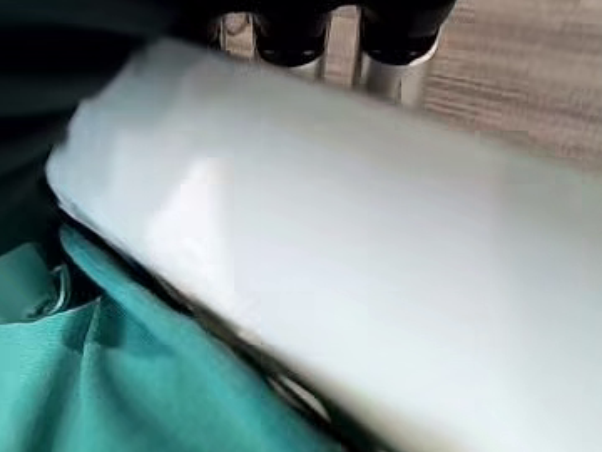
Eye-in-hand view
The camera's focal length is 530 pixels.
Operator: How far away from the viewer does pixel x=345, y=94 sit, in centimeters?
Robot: Approx. 7.5 centimeters.
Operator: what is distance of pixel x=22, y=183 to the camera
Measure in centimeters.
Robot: Approx. 7.3 centimeters.
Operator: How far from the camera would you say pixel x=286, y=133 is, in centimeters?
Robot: Approx. 7.1 centimeters.
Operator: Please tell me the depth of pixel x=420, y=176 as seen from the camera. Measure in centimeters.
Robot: Approx. 6.6 centimeters.
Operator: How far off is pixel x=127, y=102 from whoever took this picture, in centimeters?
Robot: Approx. 7.9 centimeters.
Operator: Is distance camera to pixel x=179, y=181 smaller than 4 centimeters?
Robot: No.
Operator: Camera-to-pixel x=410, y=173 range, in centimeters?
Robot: Approx. 6.7 centimeters.
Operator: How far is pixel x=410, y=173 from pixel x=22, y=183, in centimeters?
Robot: Approx. 5.3 centimeters.
